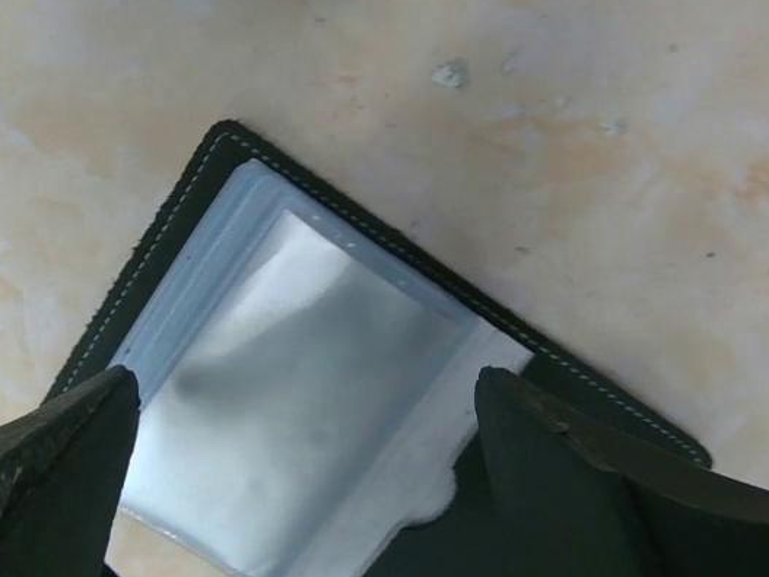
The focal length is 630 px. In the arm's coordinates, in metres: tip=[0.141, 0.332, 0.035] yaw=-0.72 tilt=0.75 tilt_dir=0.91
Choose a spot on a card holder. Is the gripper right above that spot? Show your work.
Card holder: pixel (336, 332)
Where the gripper would land: (314, 363)
Offset right in the image ≈ 0.006 m
Offset up in the image ≈ 0.008 m
Image right, in the arm's axes = (cos(yaw), sin(yaw)) = (cos(-0.72), sin(-0.72)) = (0.752, -0.659)
Image up, in the arm's axes = (-sin(yaw), cos(yaw)) = (0.659, 0.752)
Move = offset right × image right + offset up × image up = 0.006 × (0.752, -0.659) + 0.008 × (0.659, 0.752) = (0.010, 0.002) m
Goal = tip + move = (0.141, 0.332) + (0.010, 0.002) = (0.151, 0.334) m
Distance to move = √(0.010² + 0.002²) = 0.010 m
Lined up (within 0.02 m)? 0.010 < 0.02, so yes
